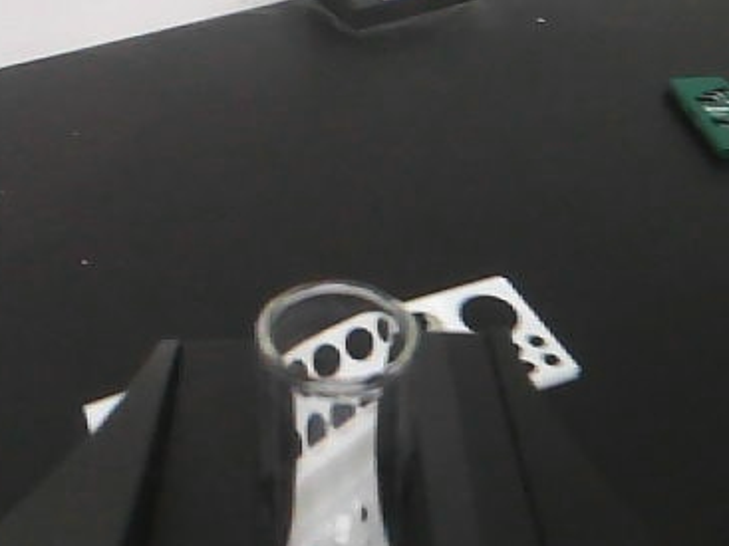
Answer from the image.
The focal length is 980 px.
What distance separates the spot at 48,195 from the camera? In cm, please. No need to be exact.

70 centimeters

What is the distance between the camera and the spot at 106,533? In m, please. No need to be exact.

0.08 meters

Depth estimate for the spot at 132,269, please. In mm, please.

651 millimeters

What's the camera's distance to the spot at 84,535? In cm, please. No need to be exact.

8 centimeters

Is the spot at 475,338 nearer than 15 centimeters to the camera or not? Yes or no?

yes

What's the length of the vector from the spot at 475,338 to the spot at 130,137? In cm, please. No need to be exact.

68 centimeters

